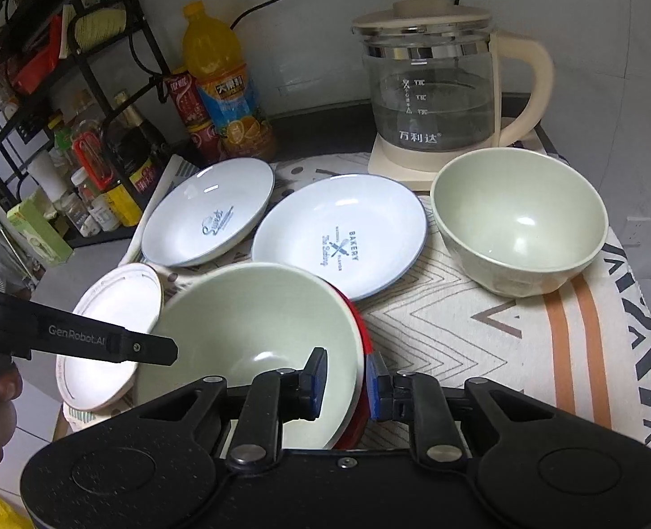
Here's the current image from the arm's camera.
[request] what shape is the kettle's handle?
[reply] It's a curved loop, roughly D-shaped.
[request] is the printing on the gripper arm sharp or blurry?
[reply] sharp
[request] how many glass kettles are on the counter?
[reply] just one
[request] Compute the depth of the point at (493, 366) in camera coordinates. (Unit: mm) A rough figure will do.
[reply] 223 mm
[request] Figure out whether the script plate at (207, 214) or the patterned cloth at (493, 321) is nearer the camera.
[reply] the patterned cloth
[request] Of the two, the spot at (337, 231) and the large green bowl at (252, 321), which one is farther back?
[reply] the spot at (337, 231)
